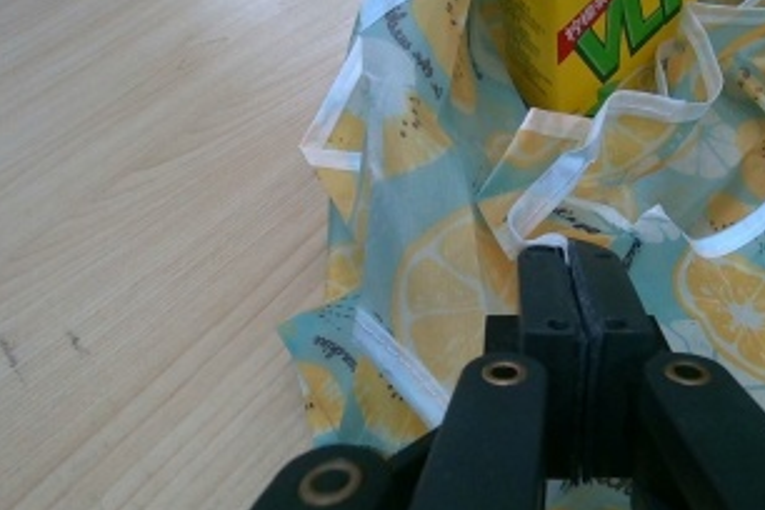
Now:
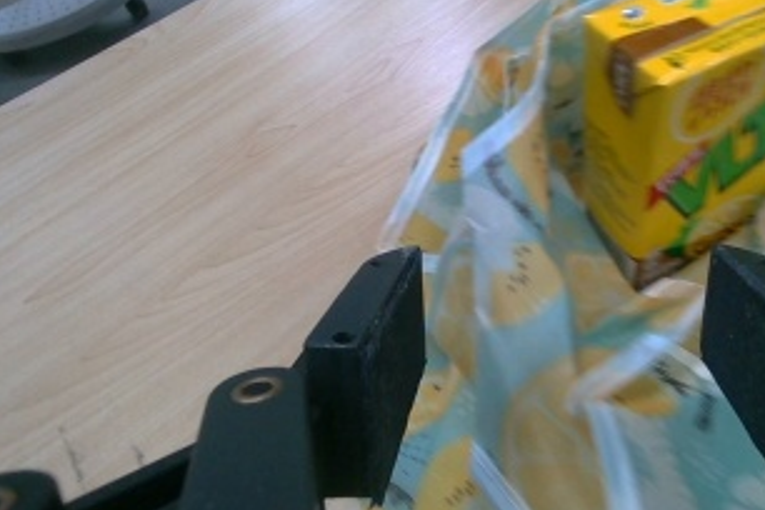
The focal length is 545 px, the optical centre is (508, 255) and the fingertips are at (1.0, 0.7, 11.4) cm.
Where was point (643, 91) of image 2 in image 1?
out of view
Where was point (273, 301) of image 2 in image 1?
[208, 195]
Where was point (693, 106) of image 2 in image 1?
out of view
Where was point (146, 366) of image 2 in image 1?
[78, 261]
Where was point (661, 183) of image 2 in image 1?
[569, 31]
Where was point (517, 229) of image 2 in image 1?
[416, 79]
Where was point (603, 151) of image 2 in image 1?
[517, 9]
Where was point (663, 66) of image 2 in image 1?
out of view
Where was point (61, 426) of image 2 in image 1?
out of view
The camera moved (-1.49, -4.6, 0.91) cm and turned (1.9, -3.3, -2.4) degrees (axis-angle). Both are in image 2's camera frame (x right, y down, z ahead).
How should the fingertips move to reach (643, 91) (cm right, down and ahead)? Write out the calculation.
Match in image 1: out of view, so can't triangulate
Depth ≈ 15.1 cm
Right of the camera = (x − centre x) × depth / focal length = (643 − 508) × 15.1 / 545 = 3.7 cm
Down from the camera = (y − centre y) × depth / focal length = (91 − 255) × 15.1 / 545 = -4.5 cm
From the fingertips = (right, down, depth) − fingertips = (3.7, -4.5, 15.1) − (1.0, 0.7, 11.4) = (2.7, -5.2, 3.7) cm
Is that point where the fingertips would close? no
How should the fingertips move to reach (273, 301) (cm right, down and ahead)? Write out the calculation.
Match in image 1: (208, 195)
Lens distortion: small
Corrected for the turn = (208, 195) rotated by (-1.9, 3.3, 2.4) degrees = (251, 203)
Disparity in y = 203 − 301 = -98 px
Pixels from centre = 203 − 255 = -52 px
Depth = (focal length × move down − pixels from centre × move ahead) / disparity = (545 × (-4.6) − (-52) × 0.91) / (-98) = (-2507 − (-47.32)) / (-98) = -2459.68 / (-98) = 25.1 cm
Right of the camera = (x − centre x) × depth / focal length = (273 − 508) × 25.1 / 545 = -10.8 cm
Down from the camera = (y − centre y) × depth / focal length = (301 − 255) × 25.1 / 545 = 2.1 cm
From the fingertips = (right, down, depth) − fingertips = (-10.8, 2.1, 25.1) − (1.0, 0.7, 11.4) = (-11.8, 1.4, 13.7) cm
Is that point where the fingertips would close? no
